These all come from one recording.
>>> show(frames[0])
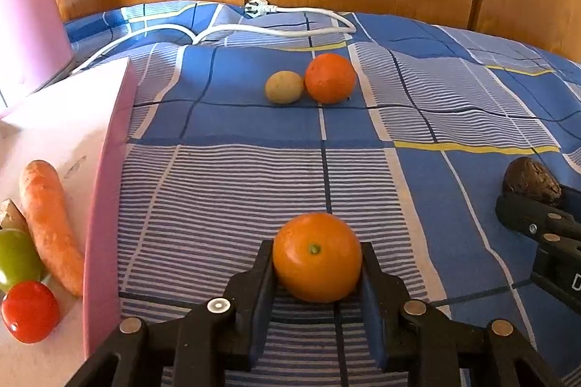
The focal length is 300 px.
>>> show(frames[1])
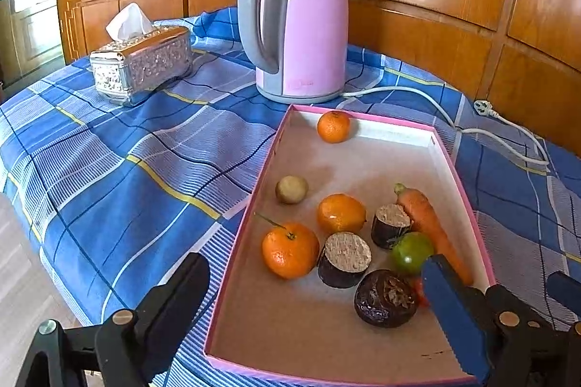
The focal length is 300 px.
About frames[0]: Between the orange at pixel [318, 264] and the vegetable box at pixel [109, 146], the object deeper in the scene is the vegetable box.
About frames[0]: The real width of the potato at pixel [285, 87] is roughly 1 in.
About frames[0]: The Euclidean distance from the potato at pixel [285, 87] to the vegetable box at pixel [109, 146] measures 5 in.
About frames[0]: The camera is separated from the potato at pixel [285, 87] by 8 in.
